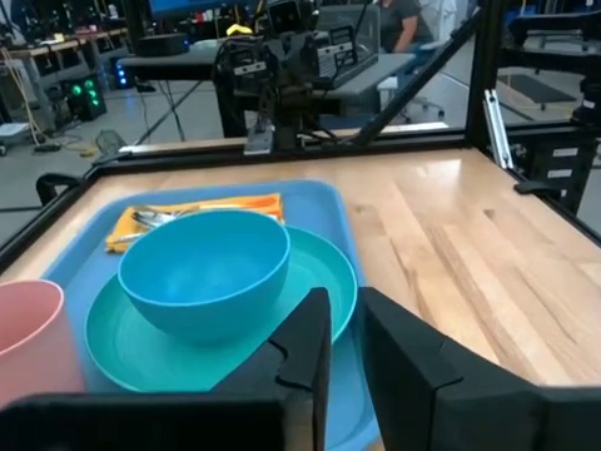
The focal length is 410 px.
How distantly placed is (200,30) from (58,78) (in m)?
3.380

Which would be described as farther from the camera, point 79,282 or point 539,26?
point 539,26

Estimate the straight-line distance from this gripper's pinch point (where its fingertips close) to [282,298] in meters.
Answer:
0.300

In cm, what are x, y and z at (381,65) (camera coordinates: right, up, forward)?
(23.2, 45.8, 116.6)

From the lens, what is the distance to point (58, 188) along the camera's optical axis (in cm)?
71.6

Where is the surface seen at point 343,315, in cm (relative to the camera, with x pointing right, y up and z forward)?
(3.8, -7.9, 35.6)

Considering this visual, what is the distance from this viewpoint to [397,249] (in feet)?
1.580

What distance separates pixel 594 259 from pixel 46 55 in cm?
449.8

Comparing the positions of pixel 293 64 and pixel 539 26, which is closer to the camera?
pixel 293 64

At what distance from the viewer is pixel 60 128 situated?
3.839 meters

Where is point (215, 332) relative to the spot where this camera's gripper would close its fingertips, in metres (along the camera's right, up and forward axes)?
(-0.077, -0.065, 0.211)

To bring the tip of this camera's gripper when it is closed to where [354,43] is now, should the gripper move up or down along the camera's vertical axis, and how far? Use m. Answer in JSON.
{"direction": "up", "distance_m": 0.278}

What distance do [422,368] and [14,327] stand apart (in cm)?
32.5

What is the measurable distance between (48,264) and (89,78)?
13.183ft

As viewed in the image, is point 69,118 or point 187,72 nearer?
point 187,72

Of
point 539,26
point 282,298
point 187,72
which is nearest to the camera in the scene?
point 282,298

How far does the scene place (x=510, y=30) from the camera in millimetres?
700

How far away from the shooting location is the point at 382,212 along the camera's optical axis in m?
0.562

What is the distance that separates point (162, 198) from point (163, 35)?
66.9 cm

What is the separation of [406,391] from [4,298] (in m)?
0.314

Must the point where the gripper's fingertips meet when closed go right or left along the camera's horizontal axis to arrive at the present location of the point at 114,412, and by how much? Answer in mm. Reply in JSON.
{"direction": "left", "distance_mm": 27}

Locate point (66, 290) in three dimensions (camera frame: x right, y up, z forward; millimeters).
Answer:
(-266, -73, 457)

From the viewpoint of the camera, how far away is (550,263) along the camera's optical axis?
0.434 m

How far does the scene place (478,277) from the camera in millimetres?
424

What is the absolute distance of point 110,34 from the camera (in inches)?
160.34

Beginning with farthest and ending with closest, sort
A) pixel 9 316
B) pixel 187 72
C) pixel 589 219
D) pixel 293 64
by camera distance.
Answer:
1. pixel 589 219
2. pixel 187 72
3. pixel 293 64
4. pixel 9 316

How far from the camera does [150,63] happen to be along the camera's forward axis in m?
1.077
